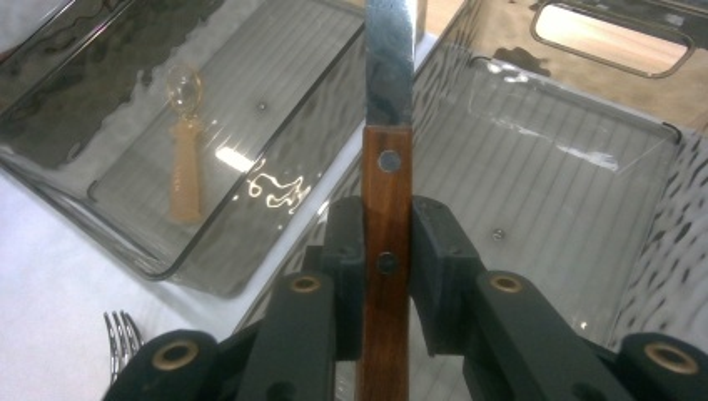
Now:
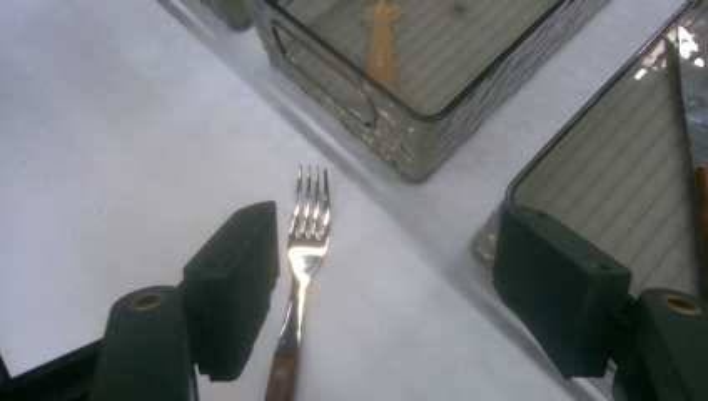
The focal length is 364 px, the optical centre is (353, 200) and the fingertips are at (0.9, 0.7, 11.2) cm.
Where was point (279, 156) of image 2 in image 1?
[99, 297]
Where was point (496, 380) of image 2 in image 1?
out of view
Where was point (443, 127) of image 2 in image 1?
[200, 265]
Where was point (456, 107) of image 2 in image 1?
[189, 256]
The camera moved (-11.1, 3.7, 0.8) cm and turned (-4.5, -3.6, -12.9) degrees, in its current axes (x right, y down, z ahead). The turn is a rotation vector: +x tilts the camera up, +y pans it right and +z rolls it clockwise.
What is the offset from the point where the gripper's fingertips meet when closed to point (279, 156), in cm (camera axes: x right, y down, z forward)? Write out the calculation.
Same point in image 1: (99, 297)
Lens distortion: small
With the camera's turn undone = (99, 297) rotated by (4.5, 3.6, 12.9) degrees = (123, 211)
Parallax in x = 123 - 279 = -156 px
Pixels from centre = 123 - 353 = -230 px
Depth = (focal length × move right - pixels from centre × move ahead) / parallax = (364 × (-11.1) - (-230) × 0.8) / (-156) = (-4040.4 - (-184)) / (-156) = -3856.4 / (-156) = 24.7 cm
Right of the camera = (x - centre x) × depth / focal length = (279 - 353) × 24.7 / 364 = -5.0 cm
Down from the camera = (y - centre y) × depth / focal length = (156 - 200) × 24.7 / 364 = -3.0 cm
Offset = (right, down, depth) - fingertips = (-5.0, -3.0, 24.7) - (0.9, 0.7, 11.2) = (-5.9, -3.7, 13.5) cm
Would closing now pinch that exact spot? no
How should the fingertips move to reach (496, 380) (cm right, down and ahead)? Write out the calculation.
Same point in image 1: out of view, so can't triangulate
Estimated depth ≈ 18.7 cm
Right of the camera = (x - centre x) × depth / focal length = (496 - 353) × 18.7 / 364 = 7.3 cm
Down from the camera = (y - centre y) × depth / focal length = (380 - 200) × 18.7 / 364 = 9.2 cm
Offset = (right, down, depth) - fingertips = (7.3, 9.2, 18.7) - (0.9, 0.7, 11.2) = (6.4, 8.5, 7.5) cm
Would closing now pinch that exact spot? no
